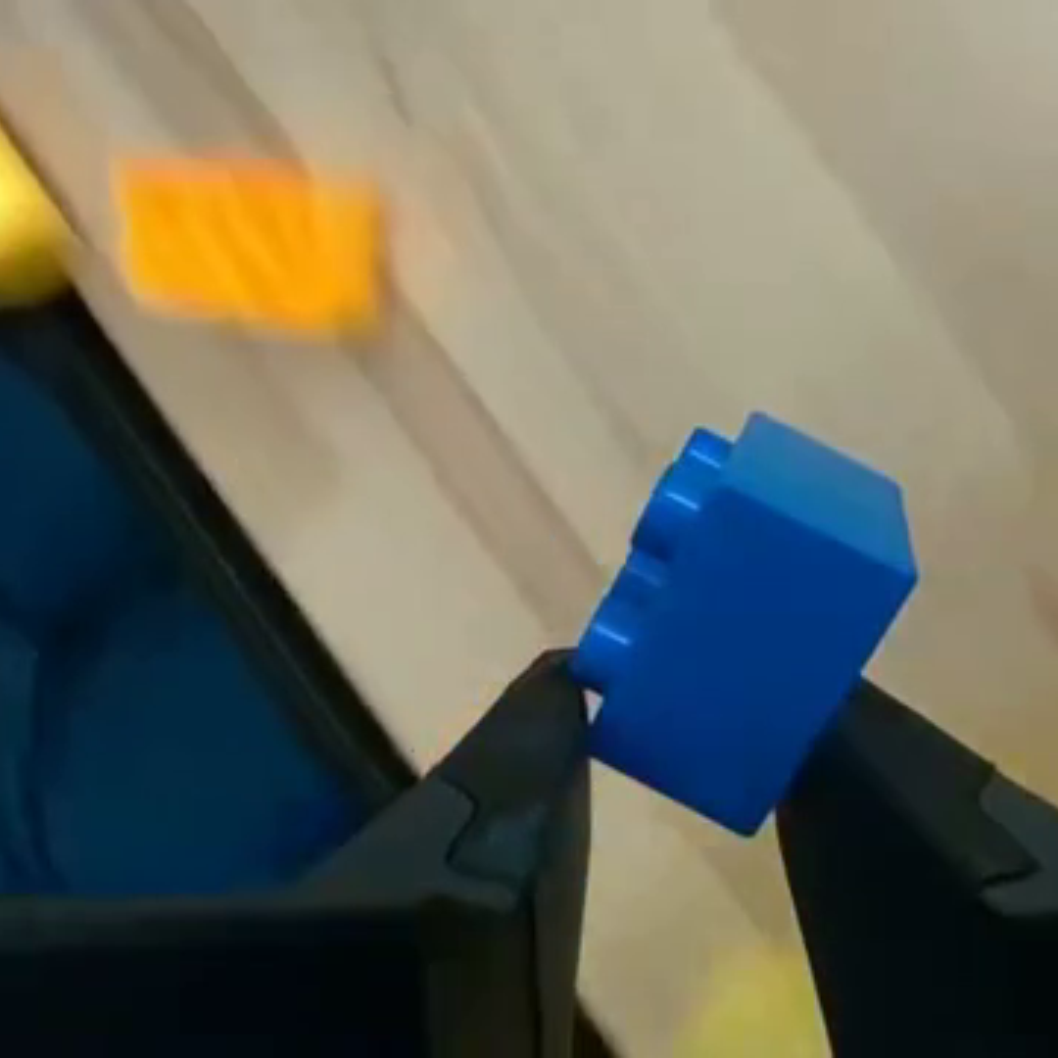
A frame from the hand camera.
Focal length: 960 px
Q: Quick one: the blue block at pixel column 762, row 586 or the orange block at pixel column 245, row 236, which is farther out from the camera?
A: the orange block
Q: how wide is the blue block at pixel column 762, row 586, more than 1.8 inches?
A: no
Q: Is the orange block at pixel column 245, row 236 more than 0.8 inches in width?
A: yes
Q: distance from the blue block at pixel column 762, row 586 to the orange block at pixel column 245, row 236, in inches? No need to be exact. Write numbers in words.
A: seven inches
